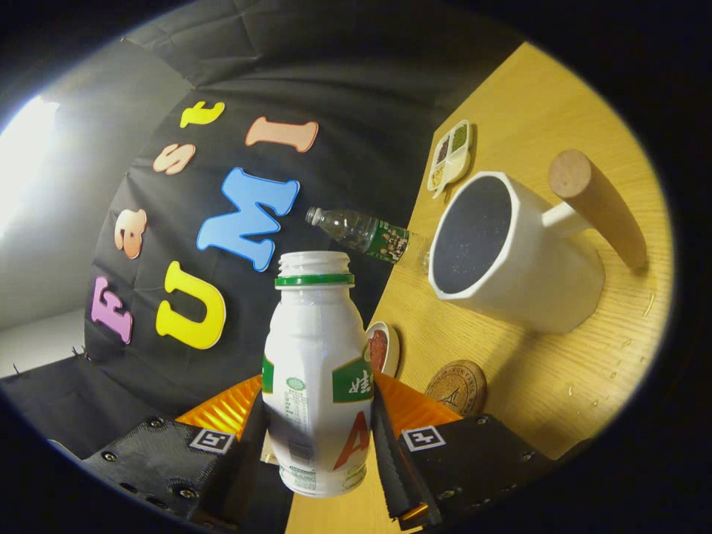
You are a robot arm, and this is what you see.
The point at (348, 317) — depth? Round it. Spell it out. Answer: Eleven centimetres.
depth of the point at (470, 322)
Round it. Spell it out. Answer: Twenty-four centimetres.
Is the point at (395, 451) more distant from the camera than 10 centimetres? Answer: No.
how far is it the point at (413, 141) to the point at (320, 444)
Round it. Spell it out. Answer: One hundred four centimetres.
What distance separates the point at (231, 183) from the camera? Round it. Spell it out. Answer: Seventy-eight centimetres.
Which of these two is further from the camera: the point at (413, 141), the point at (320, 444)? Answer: The point at (413, 141).
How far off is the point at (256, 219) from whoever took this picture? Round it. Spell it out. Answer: Seventy-seven centimetres.
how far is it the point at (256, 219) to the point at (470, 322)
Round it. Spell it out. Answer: Seventy-five centimetres.
